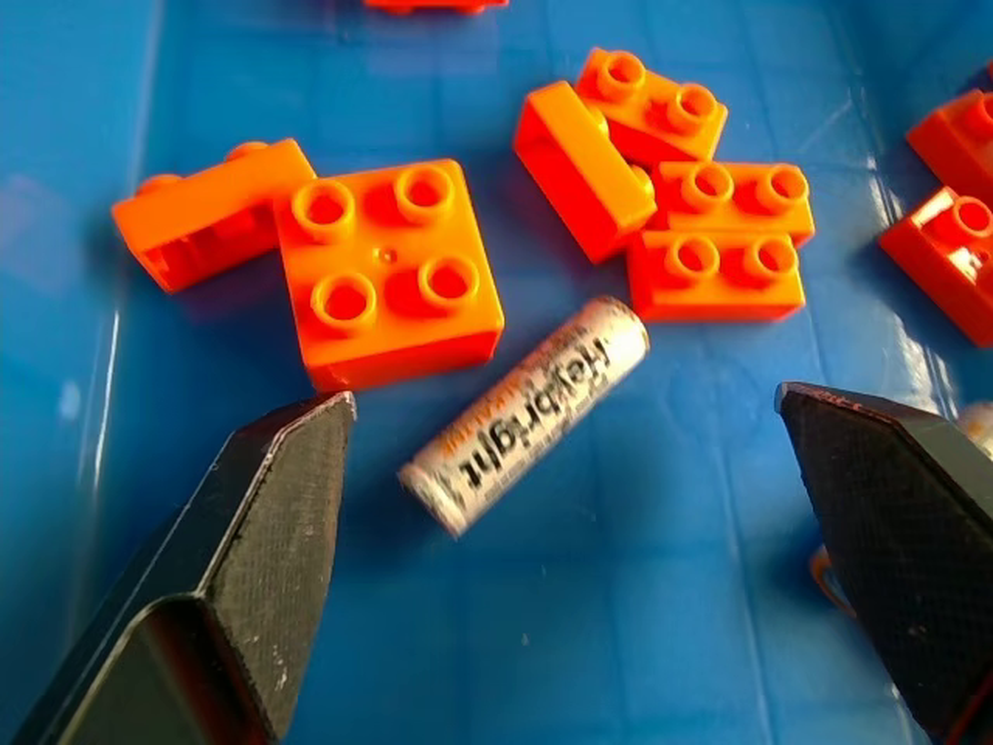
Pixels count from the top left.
> Longest side of the silvery battery — how long?
approx. 0.048 m
> Tell me how wide the silvery battery is.
approx. 0.013 m
